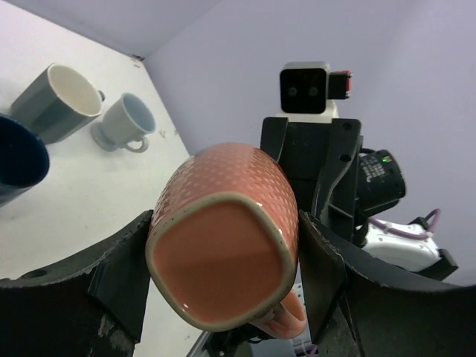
Operator: If the navy mug @ (24,154) rolls and bumps the salmon-pink mug @ (222,247), does the salmon-pink mug @ (222,247) get pushed left or right as the camera sees it?
Robot: Right.
Operator: If this photo were flipped left to right, which half would the navy mug @ (24,154) appear in, right or left?
Robot: Right.
Operator: If the camera faces along -z, as in OpenGL, which would have the smaller z coordinate, the navy mug @ (24,154) or the salmon-pink mug @ (222,247)?
Robot: The navy mug.
